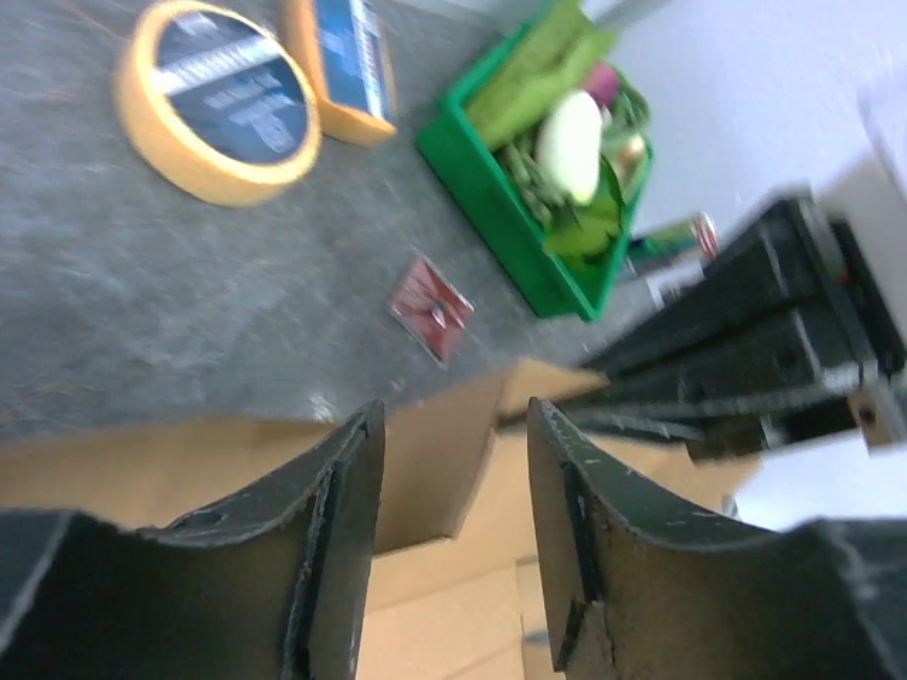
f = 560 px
If the tape roll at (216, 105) stays put, which way does the cardboard at (455, 609) go to reach it, right or left?
left
If the robot picked up the red packet, would it need to carry it left or right to reach the tape roll?
left
Which is it in the photo: is the cardboard at (455, 609) up or down from the tape roll?
down
If the camera-carrying gripper advances 0.073m, do the fingertips travel past the point even with the cardboard at (455, 609)? Return a boolean.
True
Hey, can you tell me whether the red packet is closer to the camera or farther from it than the tape roll?
farther
The cardboard at (455, 609) doesn't move. Which direction in the frame, up or down, does the red packet have to travel to reach it?
down
